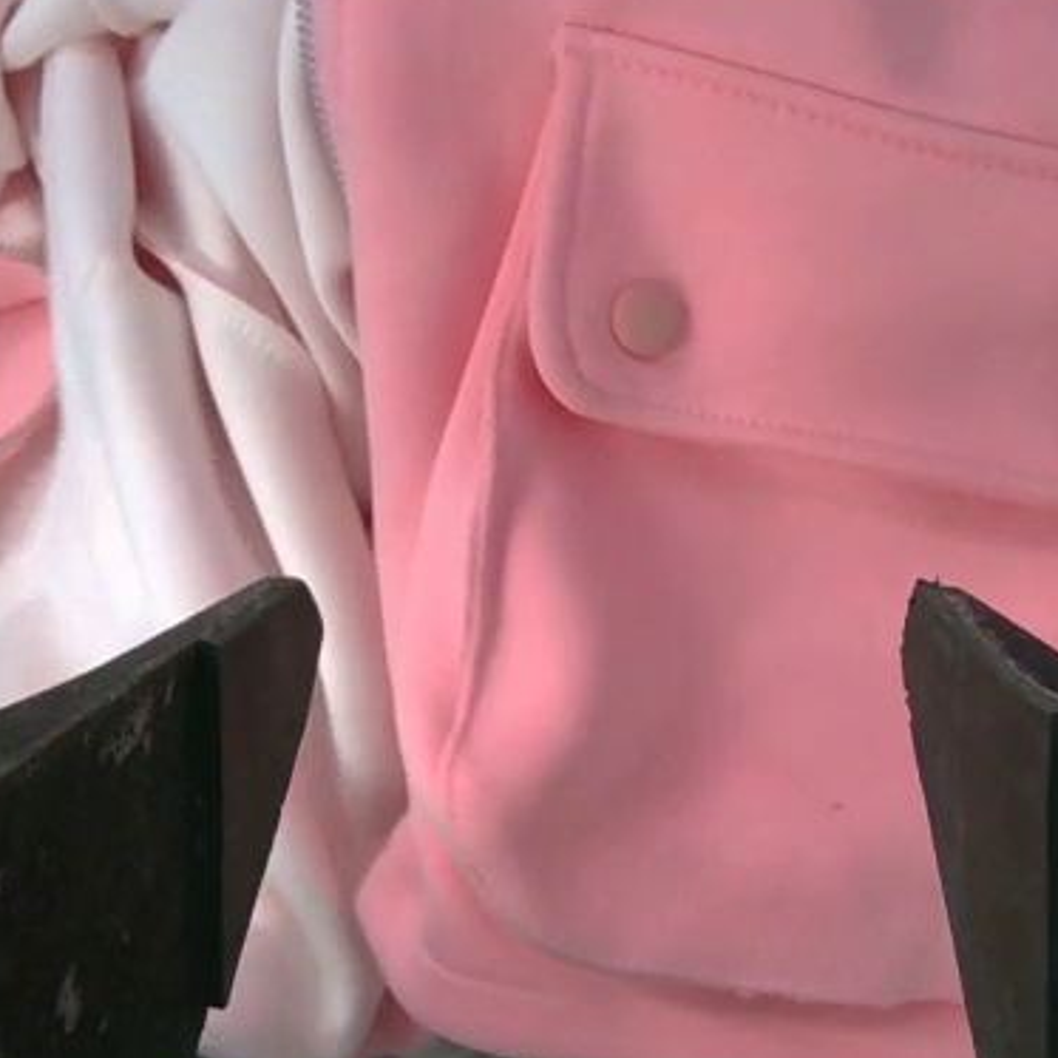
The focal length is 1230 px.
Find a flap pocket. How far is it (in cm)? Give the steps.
Pixel: (855, 282)
Edge pixels: (867, 467), (935, 122)
Apparent span = √((935 − 867)² + (467 − 122)²) = 352 px
Actual span ≈ 7.0 cm
Depth = focal length × actual span / apparent span = 1230 × 7.0 / 352 = 24.5 cm
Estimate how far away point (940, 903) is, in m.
0.252
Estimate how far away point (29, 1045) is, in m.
0.086
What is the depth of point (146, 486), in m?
0.288
